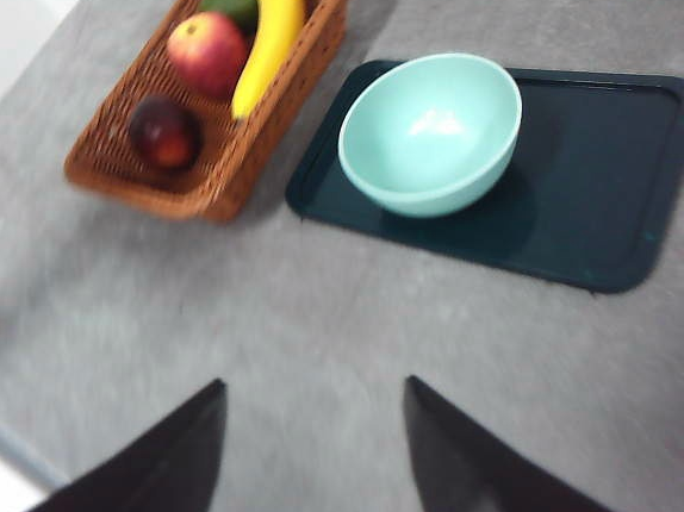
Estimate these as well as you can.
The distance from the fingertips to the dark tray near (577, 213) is 28 cm.
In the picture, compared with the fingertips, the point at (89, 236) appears higher.
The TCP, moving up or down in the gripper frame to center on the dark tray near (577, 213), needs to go 2 cm down.
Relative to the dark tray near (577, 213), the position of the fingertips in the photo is lower.
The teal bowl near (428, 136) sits 32 cm from the gripper's fingertips.
